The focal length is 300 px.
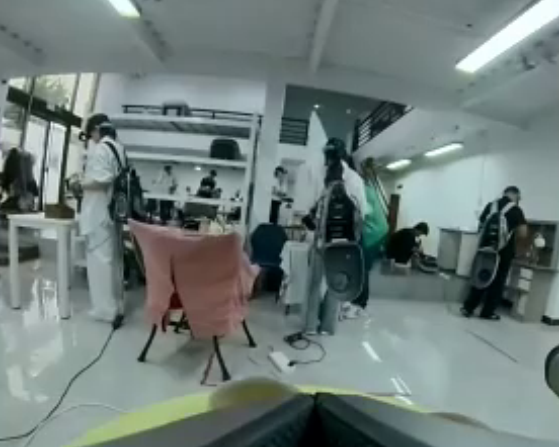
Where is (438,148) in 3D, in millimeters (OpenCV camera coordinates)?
(2795, -1375, 5021)

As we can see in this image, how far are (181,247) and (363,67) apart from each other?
3.39m

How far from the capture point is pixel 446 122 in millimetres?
4671

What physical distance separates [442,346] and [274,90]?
3.44 metres

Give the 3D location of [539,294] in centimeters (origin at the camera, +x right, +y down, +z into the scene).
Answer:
(322.6, 84.6, 301.6)

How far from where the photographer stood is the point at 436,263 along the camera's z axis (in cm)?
499.7

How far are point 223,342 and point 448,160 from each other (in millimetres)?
5305

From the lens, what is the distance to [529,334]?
2581mm

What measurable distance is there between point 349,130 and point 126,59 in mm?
4172

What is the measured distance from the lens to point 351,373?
1851mm

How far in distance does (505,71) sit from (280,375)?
378.7 cm

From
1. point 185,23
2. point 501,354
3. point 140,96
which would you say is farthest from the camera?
point 140,96

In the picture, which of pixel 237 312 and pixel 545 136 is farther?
pixel 545 136

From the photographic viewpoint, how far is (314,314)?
2.48 meters

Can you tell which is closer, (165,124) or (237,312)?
(237,312)

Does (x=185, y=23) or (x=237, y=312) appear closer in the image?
(x=237, y=312)

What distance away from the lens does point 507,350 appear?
2.20 metres

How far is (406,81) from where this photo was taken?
373.6 cm

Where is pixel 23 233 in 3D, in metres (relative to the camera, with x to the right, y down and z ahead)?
(-3.980, 0.095, 4.123)

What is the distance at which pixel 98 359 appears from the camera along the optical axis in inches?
67.41

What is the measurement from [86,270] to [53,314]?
1.30m

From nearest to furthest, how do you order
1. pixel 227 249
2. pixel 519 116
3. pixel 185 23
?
pixel 227 249 → pixel 185 23 → pixel 519 116

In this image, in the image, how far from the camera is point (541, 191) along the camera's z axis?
3296mm
